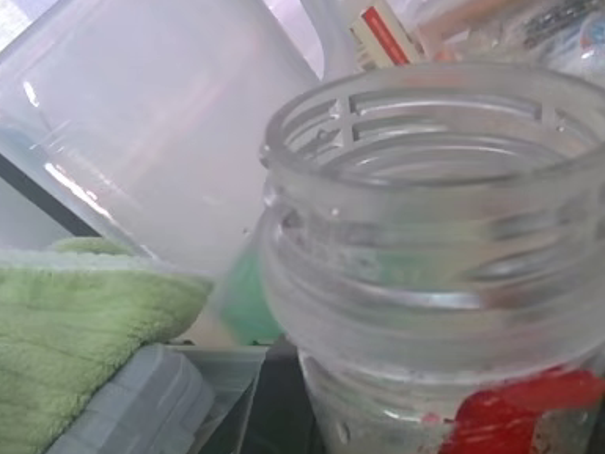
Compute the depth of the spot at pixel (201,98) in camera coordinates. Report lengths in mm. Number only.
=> 331
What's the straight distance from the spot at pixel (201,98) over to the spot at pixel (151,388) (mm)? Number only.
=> 150
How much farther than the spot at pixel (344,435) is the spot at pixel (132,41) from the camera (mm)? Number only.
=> 252
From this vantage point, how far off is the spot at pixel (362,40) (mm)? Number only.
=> 561
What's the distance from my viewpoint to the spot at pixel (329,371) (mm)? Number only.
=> 61
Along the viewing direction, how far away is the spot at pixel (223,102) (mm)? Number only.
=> 337
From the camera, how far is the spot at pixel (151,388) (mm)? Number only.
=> 261
